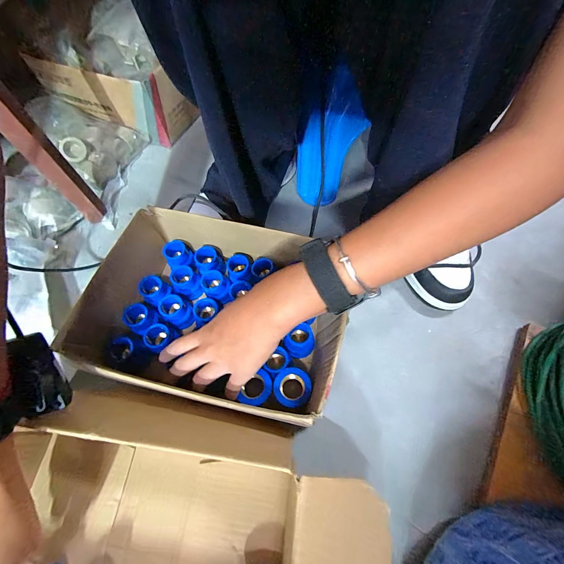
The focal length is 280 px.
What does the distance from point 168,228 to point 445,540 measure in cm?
47.5

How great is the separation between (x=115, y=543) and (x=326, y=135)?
21.86 inches

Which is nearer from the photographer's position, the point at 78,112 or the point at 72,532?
the point at 72,532

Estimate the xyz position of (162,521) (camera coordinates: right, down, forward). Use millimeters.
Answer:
(-128, 259, 295)

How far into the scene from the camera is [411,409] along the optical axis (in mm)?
341

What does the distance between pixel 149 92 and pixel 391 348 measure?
58.7 centimetres

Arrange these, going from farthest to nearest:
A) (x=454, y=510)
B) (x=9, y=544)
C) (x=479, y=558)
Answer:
(x=454, y=510) > (x=479, y=558) > (x=9, y=544)

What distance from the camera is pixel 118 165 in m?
0.55

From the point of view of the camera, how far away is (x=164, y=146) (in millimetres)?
589

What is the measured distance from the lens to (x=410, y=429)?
1.082 feet

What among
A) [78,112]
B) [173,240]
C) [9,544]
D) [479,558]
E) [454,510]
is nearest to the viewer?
[9,544]

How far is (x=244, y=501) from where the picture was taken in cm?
30.0

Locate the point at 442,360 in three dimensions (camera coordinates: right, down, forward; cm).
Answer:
(21.9, 10.7, 37.0)

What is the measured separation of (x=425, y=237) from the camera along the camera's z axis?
195 mm

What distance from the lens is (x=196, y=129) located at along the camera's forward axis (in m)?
0.61

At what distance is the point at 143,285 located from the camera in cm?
38.5

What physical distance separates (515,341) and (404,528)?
0.28m

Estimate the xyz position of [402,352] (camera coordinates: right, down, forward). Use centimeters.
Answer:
(16.5, 9.6, 37.2)

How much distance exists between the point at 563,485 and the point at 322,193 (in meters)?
0.46

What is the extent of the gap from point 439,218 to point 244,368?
8.14 inches

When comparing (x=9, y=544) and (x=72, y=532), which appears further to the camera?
(x=72, y=532)

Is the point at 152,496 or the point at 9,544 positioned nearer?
the point at 9,544

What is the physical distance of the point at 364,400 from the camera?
0.35 metres
